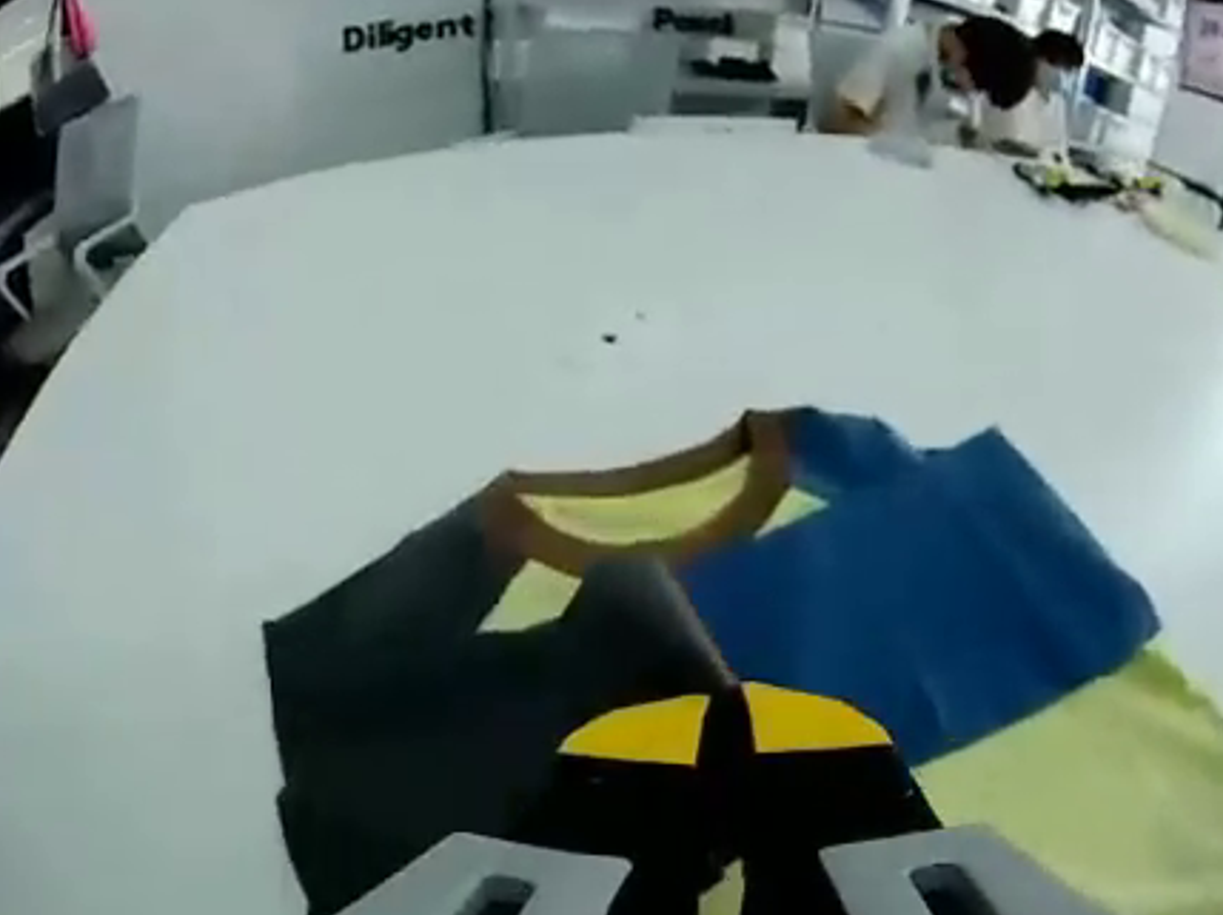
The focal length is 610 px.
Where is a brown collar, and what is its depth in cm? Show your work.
Pixel: (754, 437)
Edges: (498, 538), (789, 467)
Span in the image = sqrt((789 - 498)**2 + (538 - 467)**2) = 300 px
Actual span ~ 13.0 cm
Depth = focal length * actual span / span in the image = 610 * 13.0 / 300 = 26.4 cm
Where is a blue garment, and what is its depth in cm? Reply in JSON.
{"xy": [945, 600], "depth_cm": 21.8}
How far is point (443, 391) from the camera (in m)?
0.309
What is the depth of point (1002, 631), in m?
0.207
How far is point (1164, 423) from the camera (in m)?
0.352
